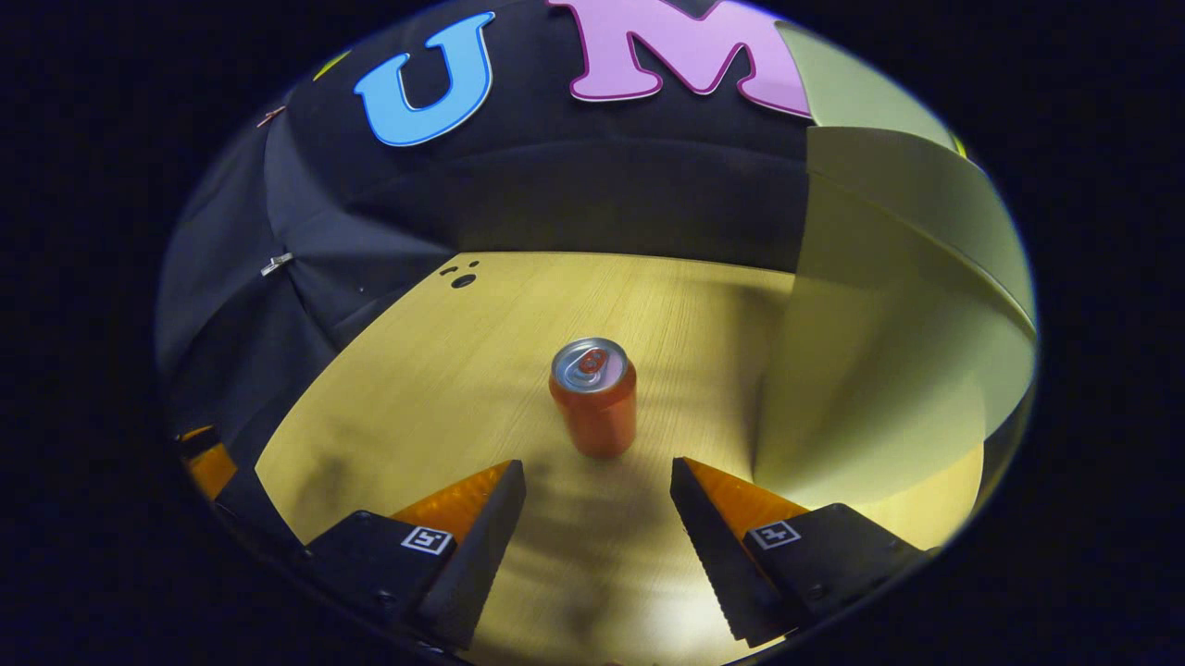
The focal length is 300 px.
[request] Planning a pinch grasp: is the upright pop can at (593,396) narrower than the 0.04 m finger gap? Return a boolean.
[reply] false
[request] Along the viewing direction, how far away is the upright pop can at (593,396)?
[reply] Depth: 18.3 cm.
